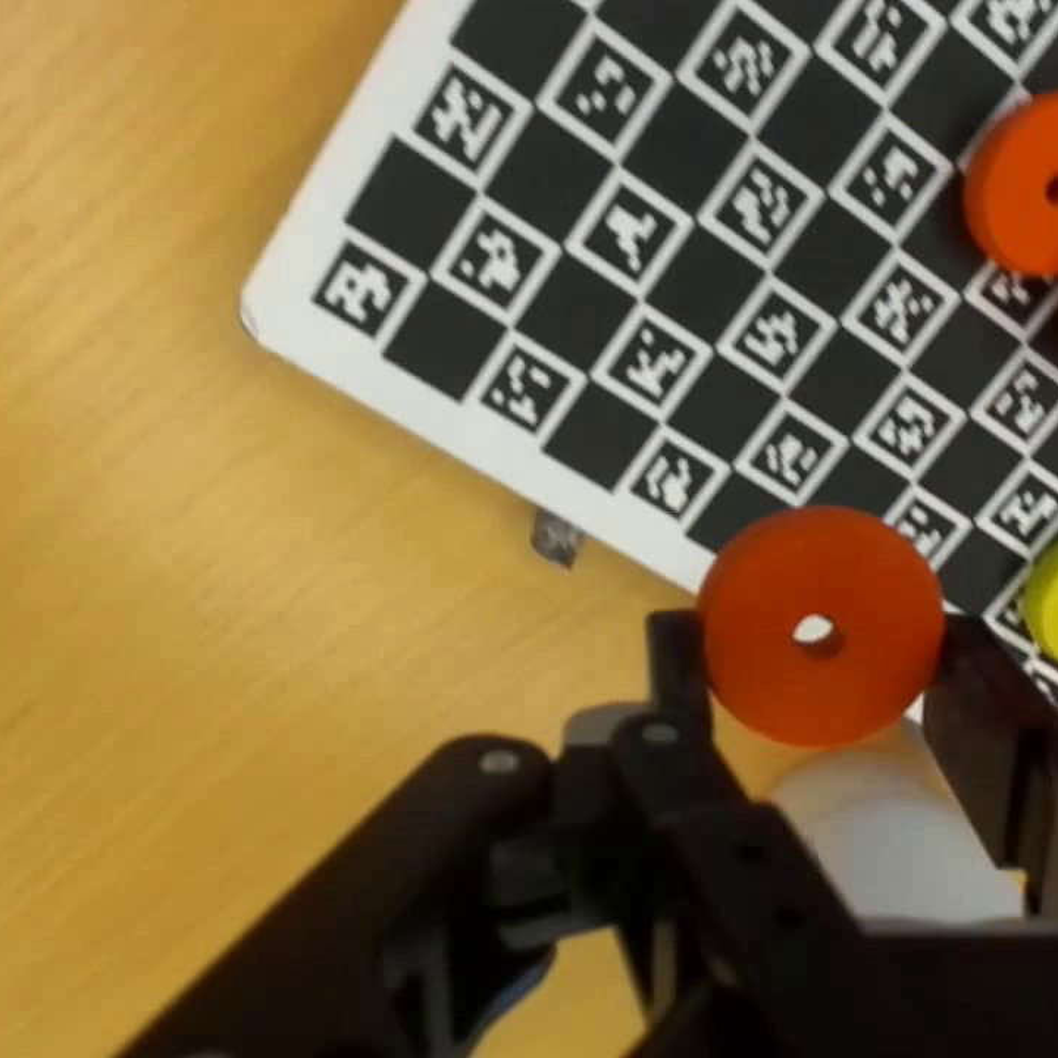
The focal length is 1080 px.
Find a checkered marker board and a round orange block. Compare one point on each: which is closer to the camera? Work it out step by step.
Checkered marker board: at (622, 266), depth ≈ 22.6 cm
Round orange block: at (817, 597), depth ≈ 16.3 cm
Compare the depths: 16.3 < 22.6
Closer: round orange block
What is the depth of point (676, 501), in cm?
24.9
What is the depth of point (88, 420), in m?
0.25
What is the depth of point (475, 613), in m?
0.28
